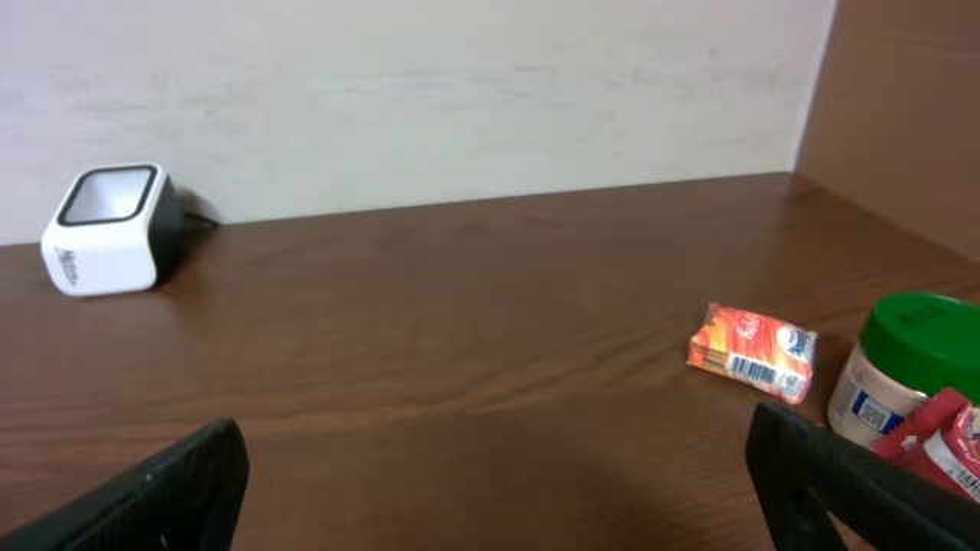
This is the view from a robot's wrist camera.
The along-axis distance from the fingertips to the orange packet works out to 21.1 cm.
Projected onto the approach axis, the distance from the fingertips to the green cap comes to 14.8 cm.
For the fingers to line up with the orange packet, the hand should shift 17.9 cm right.
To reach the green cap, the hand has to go right.
